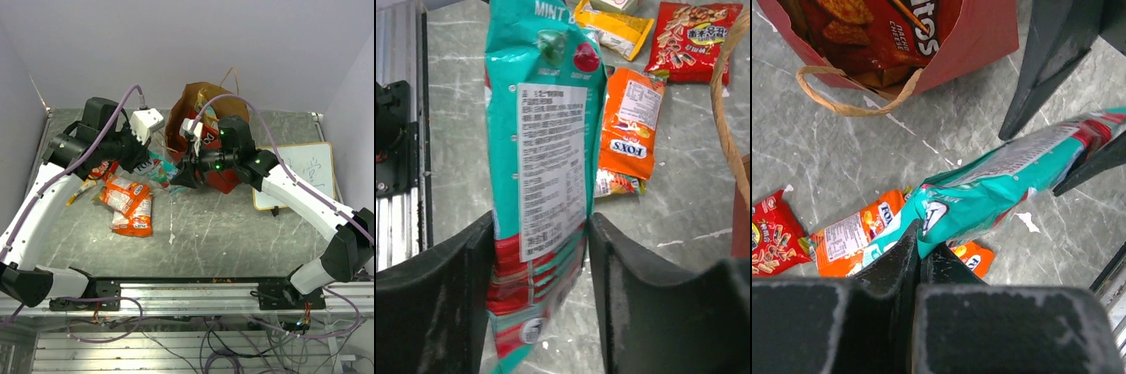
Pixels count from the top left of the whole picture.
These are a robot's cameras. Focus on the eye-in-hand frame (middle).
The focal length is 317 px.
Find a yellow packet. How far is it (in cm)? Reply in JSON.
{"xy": [615, 25], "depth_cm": 46.5}
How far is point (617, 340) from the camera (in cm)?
8.1
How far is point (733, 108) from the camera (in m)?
0.420
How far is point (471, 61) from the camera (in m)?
0.528
